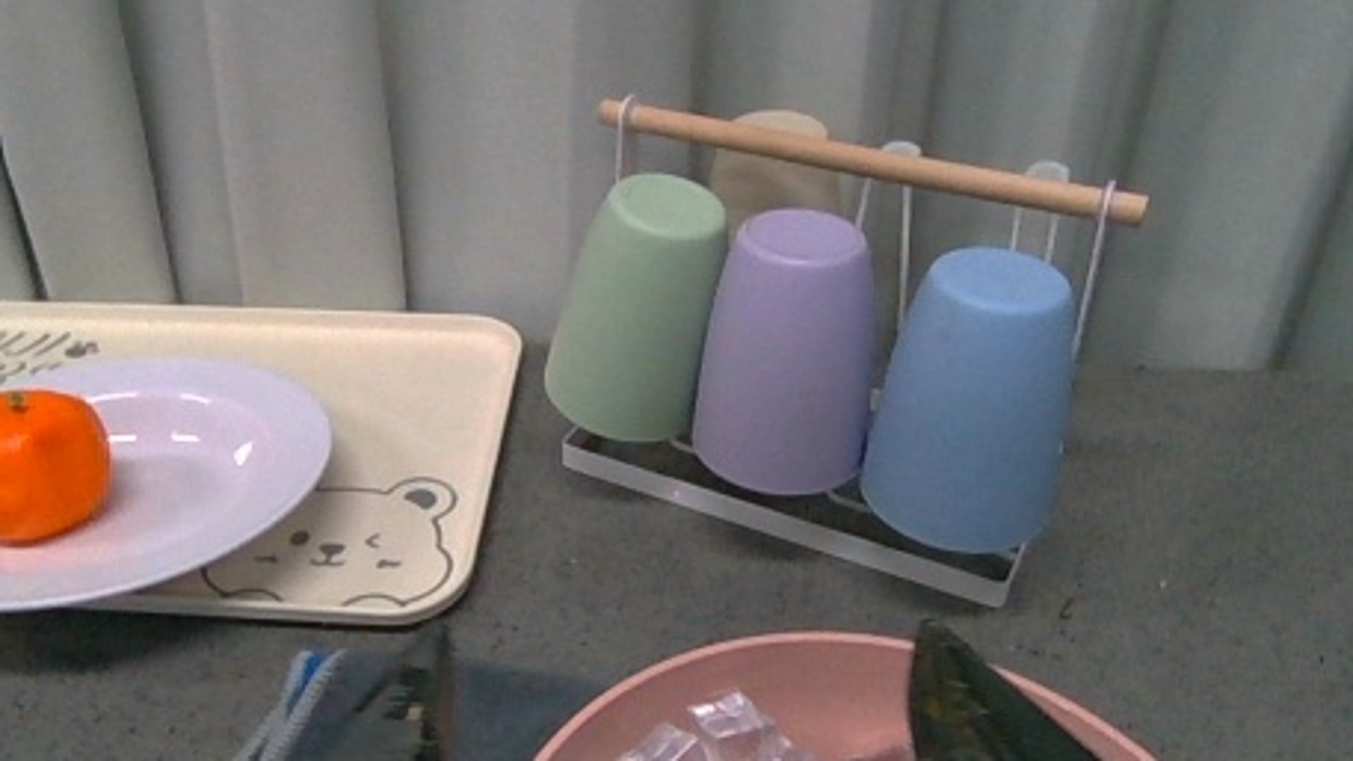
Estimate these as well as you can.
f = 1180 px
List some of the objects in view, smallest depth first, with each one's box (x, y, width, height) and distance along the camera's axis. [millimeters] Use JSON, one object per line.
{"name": "pastel plastic cup", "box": [862, 246, 213, 308], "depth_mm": 456}
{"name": "pastel plastic cup", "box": [693, 207, 183, 290], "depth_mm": 482}
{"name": "pastel plastic cup", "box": [545, 175, 180, 269], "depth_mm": 526}
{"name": "cup drying rack", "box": [563, 95, 586, 512], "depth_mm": 551}

